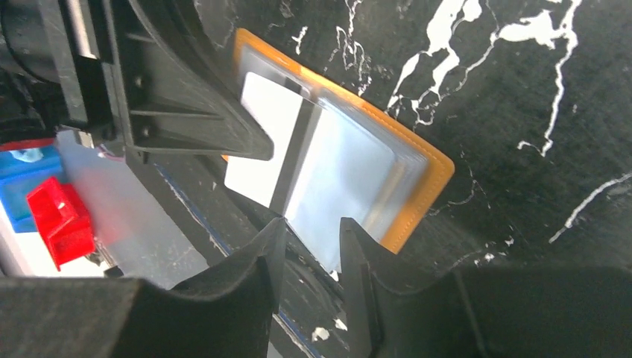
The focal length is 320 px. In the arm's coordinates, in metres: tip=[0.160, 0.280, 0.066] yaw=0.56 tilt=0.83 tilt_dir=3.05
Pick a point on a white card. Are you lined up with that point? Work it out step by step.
White card: at (251, 177)
Going straight down, the gripper lands at: (358, 195)
Gap right in the image ≈ -0.074 m
Gap up in the image ≈ -0.005 m, after correcting for the viewing angle (in raw pixels, the point is above the landing spot)
Image right, in the arm's axes = (cos(yaw), sin(yaw)) = (cos(0.56), sin(0.56)) = (0.847, 0.531)
Image up, in the arm's axes = (-sin(yaw), cos(yaw)) = (-0.531, 0.847)
Move = gap right × image right + gap up × image up = -0.074 × (0.847, 0.531) + (-0.005) × (-0.531, 0.847) = (-0.060, -0.044) m
Target = tip + move = (0.160, 0.280) + (-0.060, -0.044) = (0.100, 0.236) m
Length of the move = √((-0.060)² + (-0.044)²) = 0.074 m
Lined up (within 0.02 m)? 0.074 ≥ 0.02, so no
